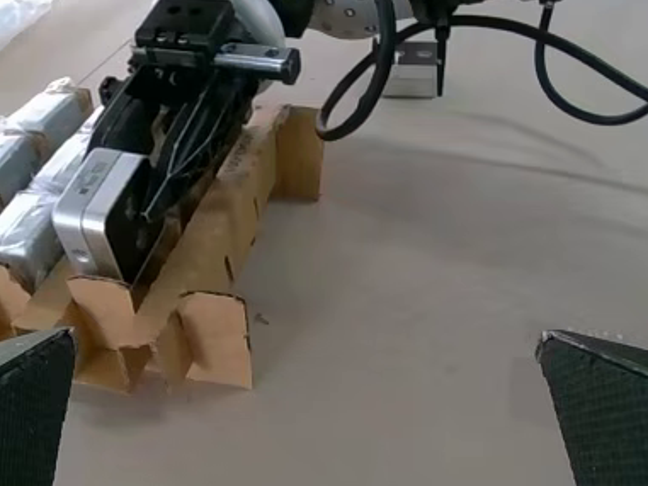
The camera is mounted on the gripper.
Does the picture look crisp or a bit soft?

It looks a bit soft, with fine details slightly blurred.

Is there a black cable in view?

Yes, a black cable loops across the upper right.

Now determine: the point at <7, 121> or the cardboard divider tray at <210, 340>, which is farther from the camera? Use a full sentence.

Of the point at <7, 121> and the cardboard divider tray at <210, 340>, the more remote from the camera is the point at <7, 121>.

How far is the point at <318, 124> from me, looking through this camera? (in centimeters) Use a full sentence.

Relative to the camera, the point at <318, 124> sits at a depth of 33.0 cm.

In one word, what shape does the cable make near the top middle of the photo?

Loop

